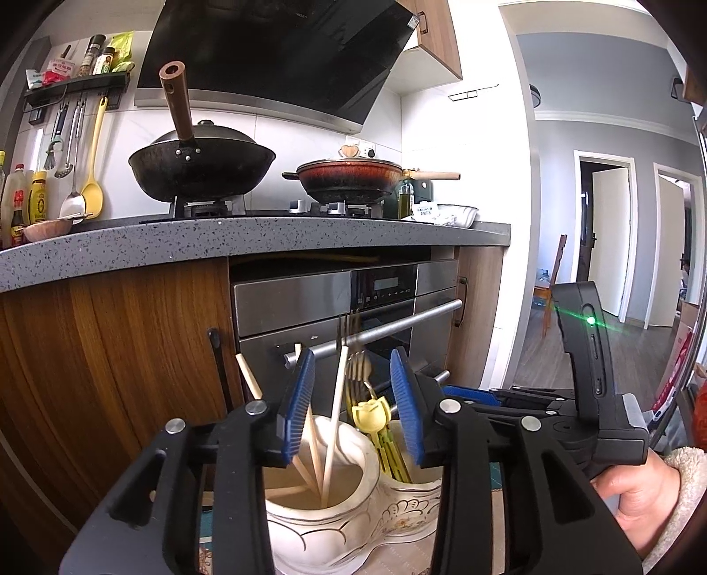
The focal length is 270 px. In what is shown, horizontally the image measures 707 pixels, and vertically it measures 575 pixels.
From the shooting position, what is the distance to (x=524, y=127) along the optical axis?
0.78m

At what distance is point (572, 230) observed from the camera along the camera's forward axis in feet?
8.00

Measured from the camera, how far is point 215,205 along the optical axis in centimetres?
54.7

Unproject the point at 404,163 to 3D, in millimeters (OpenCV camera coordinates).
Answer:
(283, -651, 1279)

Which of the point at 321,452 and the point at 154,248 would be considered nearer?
the point at 321,452

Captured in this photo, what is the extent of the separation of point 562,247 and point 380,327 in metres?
2.12

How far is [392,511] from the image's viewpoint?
14.4cm

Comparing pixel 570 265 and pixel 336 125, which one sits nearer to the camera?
pixel 336 125

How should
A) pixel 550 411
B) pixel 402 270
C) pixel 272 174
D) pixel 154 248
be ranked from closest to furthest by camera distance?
pixel 550 411 → pixel 154 248 → pixel 402 270 → pixel 272 174

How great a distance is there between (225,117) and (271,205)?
0.37m

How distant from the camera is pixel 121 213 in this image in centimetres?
56.9

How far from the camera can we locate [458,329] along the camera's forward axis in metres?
0.79

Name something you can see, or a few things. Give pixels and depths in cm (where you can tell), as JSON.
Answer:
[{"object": "black wok", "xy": [199, 163], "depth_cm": 40.3}, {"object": "cream ceramic holder", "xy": [340, 526]}, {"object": "red pan", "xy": [349, 177], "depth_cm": 67.4}]

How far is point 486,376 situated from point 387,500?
116.0cm

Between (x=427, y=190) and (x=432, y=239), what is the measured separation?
0.69 metres

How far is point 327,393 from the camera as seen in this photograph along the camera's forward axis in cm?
47.5

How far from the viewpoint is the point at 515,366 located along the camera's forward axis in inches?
46.81

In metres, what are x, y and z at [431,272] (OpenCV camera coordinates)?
(0.191, -0.043, 0.624)
